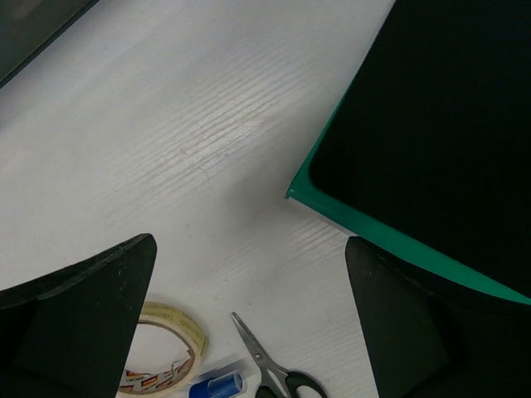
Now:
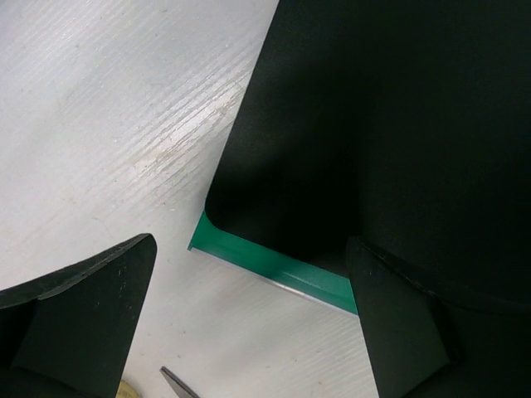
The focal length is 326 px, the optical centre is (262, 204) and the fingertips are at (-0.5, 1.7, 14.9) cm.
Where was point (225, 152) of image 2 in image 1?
[332, 124]
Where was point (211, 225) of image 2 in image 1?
[309, 183]
